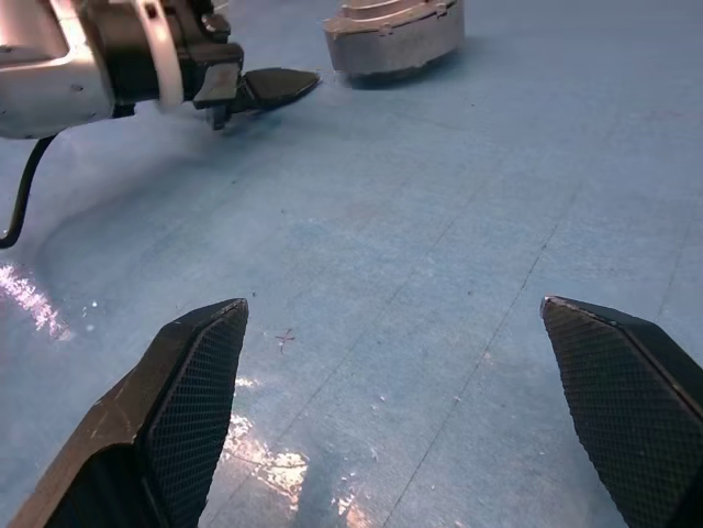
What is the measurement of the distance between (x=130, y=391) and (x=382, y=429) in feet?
0.289

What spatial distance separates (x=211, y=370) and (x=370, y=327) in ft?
0.300

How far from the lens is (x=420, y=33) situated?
0.281 m

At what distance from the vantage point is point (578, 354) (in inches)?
3.48

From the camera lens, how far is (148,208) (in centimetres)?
27.6

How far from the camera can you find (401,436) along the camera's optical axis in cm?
13.2

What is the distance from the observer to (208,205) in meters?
0.261

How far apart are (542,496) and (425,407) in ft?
0.129

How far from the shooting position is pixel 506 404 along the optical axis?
13.1cm

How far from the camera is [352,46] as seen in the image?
292 mm

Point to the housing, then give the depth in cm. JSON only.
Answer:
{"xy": [394, 33], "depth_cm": 27.8}

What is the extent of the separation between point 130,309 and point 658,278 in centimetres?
22.0

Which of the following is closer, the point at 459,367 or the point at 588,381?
the point at 588,381

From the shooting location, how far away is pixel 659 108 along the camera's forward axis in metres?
0.225

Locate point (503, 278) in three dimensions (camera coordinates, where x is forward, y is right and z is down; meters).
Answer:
(0.167, 0.061, 0.006)

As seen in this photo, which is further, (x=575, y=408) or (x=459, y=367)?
(x=459, y=367)

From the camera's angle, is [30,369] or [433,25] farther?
[433,25]

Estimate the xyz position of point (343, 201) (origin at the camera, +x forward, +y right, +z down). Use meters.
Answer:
(0.230, -0.001, -0.033)
